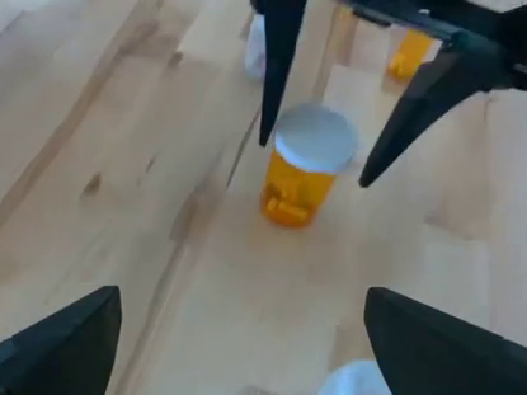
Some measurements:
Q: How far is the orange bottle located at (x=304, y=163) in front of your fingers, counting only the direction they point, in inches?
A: 4.5 in
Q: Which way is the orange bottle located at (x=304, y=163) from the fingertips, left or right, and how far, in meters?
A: right 0.039 m
